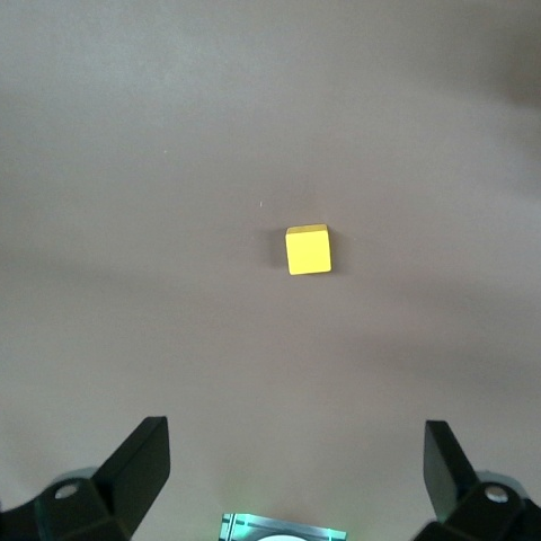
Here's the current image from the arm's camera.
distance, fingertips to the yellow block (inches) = 14
